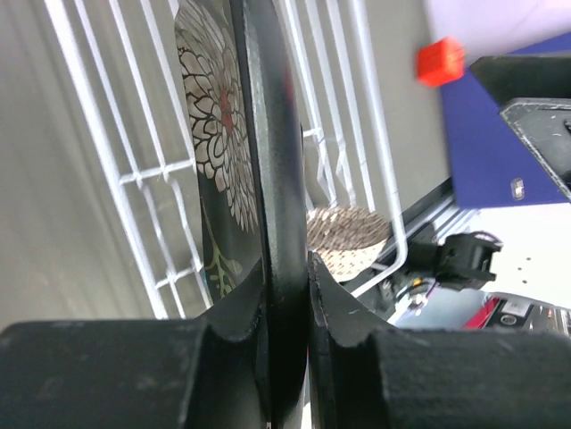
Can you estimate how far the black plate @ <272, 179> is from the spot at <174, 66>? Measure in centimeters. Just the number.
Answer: 36
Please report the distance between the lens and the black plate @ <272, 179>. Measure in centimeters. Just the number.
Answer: 7
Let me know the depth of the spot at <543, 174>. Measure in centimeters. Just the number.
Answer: 63
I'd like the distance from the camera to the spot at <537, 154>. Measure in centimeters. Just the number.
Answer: 21
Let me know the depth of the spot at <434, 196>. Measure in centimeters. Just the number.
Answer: 72
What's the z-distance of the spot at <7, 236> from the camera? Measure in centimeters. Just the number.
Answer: 29
